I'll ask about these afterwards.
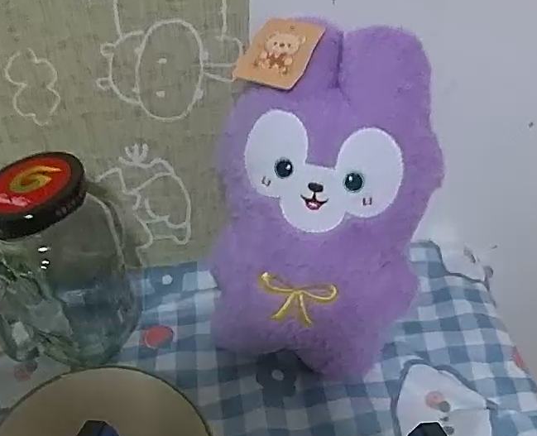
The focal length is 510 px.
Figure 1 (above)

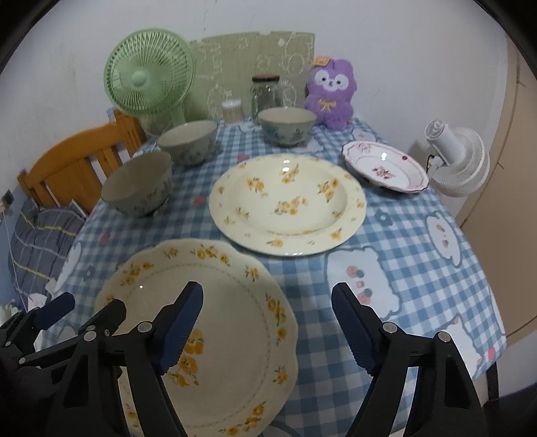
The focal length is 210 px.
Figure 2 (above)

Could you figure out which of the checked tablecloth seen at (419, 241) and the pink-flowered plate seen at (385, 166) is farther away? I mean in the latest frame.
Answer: pink-flowered plate
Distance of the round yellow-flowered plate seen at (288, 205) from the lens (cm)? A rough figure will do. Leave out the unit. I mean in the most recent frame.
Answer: 29
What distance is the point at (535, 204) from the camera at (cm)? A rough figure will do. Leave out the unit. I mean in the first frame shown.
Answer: 44
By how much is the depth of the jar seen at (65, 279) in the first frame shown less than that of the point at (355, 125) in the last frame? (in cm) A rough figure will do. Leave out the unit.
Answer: 23
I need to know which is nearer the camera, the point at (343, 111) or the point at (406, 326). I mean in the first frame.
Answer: point at (343, 111)
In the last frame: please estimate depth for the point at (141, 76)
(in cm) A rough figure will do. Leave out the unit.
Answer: 26
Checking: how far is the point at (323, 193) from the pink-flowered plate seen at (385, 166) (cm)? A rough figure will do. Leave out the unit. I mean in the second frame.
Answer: 18
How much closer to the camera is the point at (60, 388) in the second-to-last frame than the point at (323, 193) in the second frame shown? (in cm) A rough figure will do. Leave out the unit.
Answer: 4
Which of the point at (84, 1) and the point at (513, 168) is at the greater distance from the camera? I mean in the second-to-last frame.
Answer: point at (513, 168)
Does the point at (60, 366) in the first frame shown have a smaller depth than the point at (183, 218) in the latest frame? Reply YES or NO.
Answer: NO.
